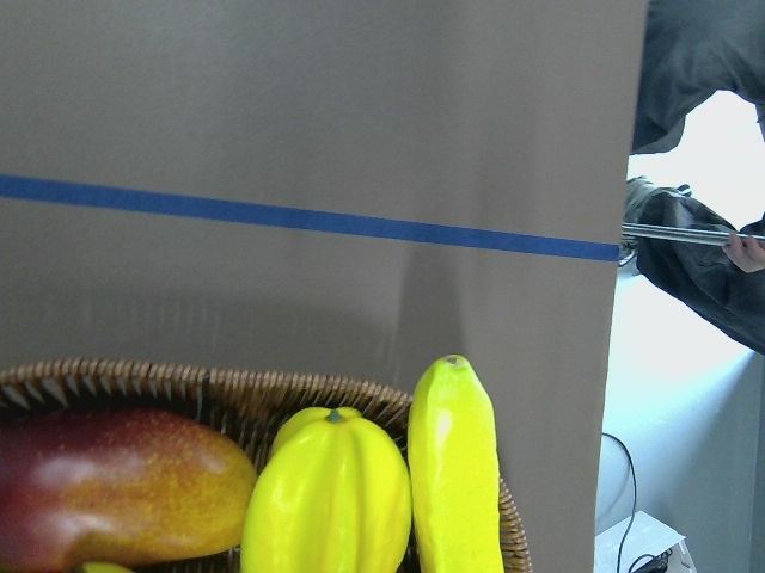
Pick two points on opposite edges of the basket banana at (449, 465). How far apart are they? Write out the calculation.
Physical span ≈ 3.7 cm
Endpoints: (410, 469), (499, 462)
Span in the image = √((499 − 410)² + (469 − 462)²) = 89 px
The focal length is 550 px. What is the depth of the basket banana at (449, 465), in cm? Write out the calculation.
Depth = focal length × physical span / span in the image = 550 × 3.7 / 89 = 22.9 cm
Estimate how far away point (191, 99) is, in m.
0.269
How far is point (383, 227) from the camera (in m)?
0.293
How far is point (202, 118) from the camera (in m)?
0.271
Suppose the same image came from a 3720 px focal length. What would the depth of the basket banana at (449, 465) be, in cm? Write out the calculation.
Depth = focal length × physical span / span in the image = 3720 × 3.7 / 89 = 154.7 cm
